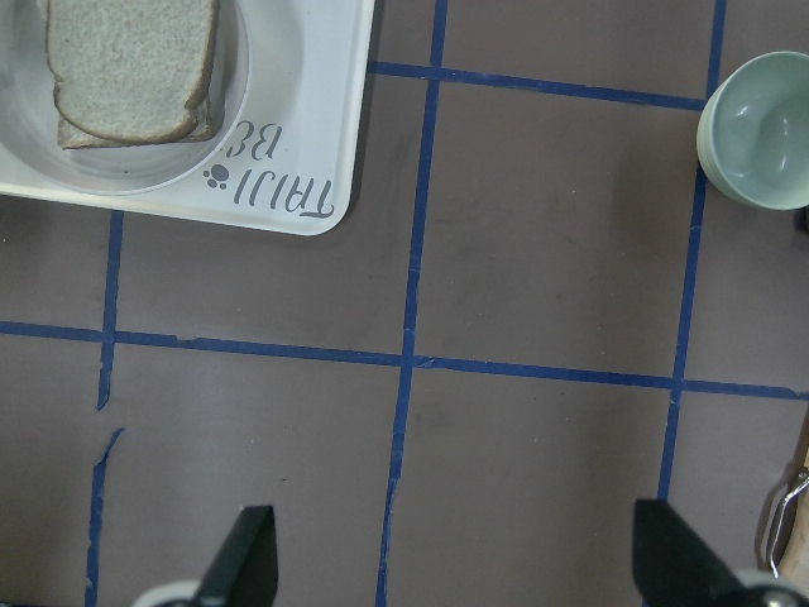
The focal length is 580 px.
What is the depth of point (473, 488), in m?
0.51
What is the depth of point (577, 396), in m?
0.51
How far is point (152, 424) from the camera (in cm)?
48.4
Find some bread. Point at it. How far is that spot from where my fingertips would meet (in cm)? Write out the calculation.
Where the fingertips would meet: pixel (451, 519), depth ≈ 16.0 cm
Bread: pixel (130, 62), depth ≈ 40.5 cm
Forward = object depth − fingertip depth = 40.5 − 16.0 = 24.5 cm
Right of the fingertips ≈ -20.7 cm
Down from the fingertips ≈ -22.5 cm
Straight-line distance = √(forward² + right² + down²) = √(24.5² + (-20.7)² + (-22.5)²) = 39.2 cm
